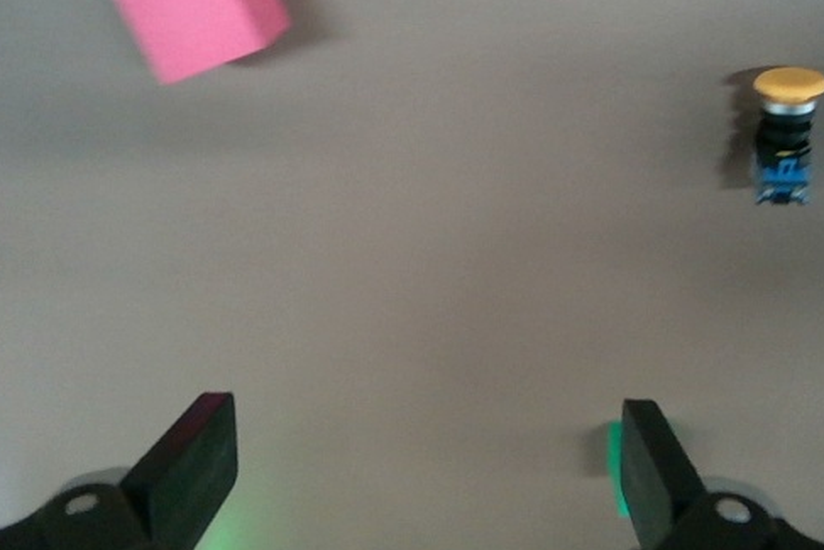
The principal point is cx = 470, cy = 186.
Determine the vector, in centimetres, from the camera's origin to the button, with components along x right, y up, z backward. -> (19.0, 3.1, -38.8)
